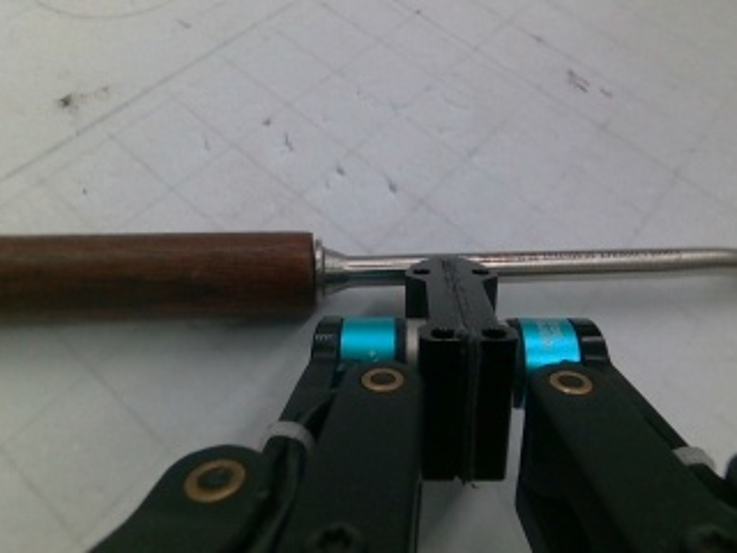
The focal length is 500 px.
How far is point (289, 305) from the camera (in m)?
0.106
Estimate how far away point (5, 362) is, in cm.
9.9
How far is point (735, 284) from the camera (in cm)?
12.7
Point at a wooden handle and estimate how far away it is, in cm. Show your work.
Pixel: (141, 275)
Opposite edges: (112, 235), (113, 316)
Apparent span = sqrt((113 - 112)^2 + (316 - 235)^2) = 81 px
True span ≈ 1.6 cm
Depth = focal length * true span / apparent span = 500 * 1.6 / 81 = 9.9 cm
